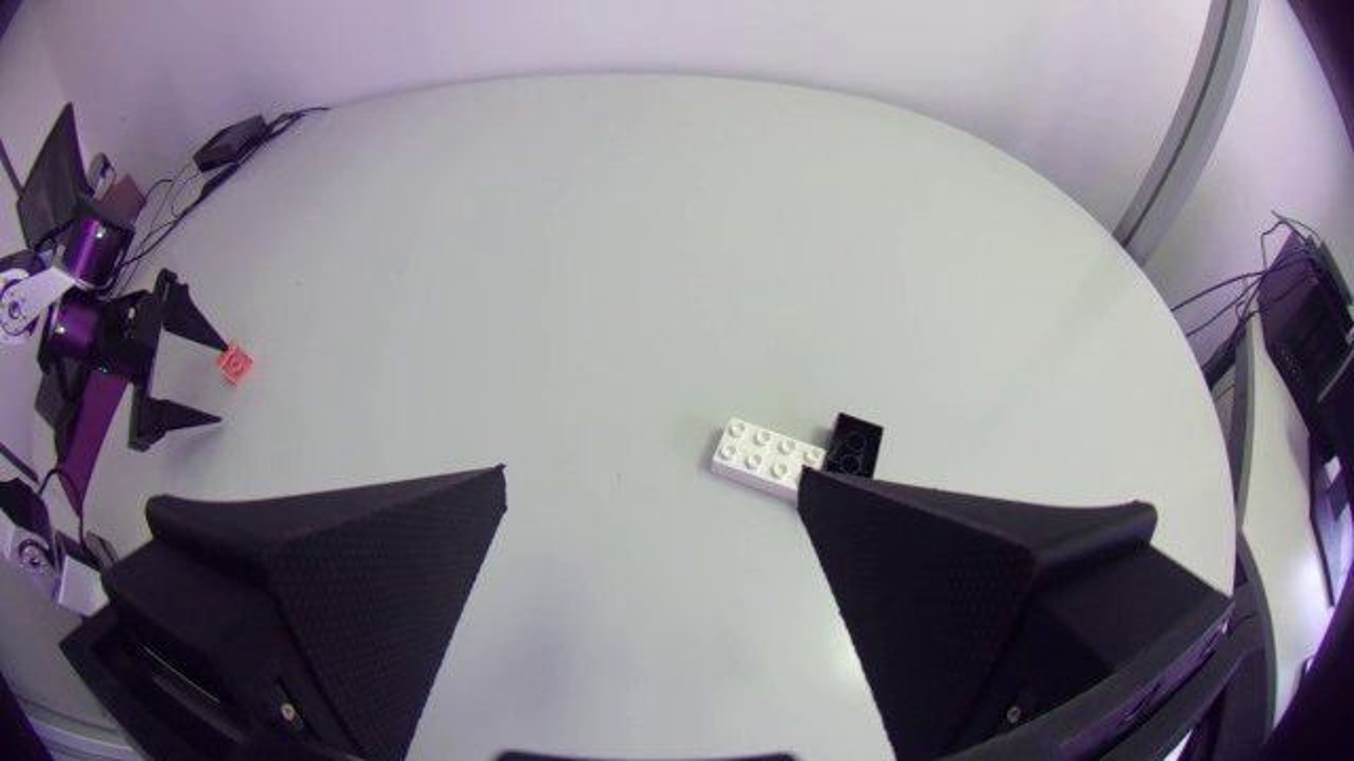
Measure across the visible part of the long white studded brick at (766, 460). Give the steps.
Real span ≈ 3.6 cm
Endpoints: (755, 490), (777, 433)
Apparent span = √((777 − 755)² + (490 − 433)²) = 61 px
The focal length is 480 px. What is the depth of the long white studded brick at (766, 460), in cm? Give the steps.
Depth = focal length × real span ÷ apparent span = 480 × 3.6 ÷ 61 = 28.3 cm
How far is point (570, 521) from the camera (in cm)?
27.4
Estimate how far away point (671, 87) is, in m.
0.60
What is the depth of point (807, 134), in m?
0.52
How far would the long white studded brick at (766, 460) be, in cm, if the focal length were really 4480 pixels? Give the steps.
Depth = focal length × real span ÷ apparent span = 4480 × 3.6 ÷ 61 = 264.4 cm
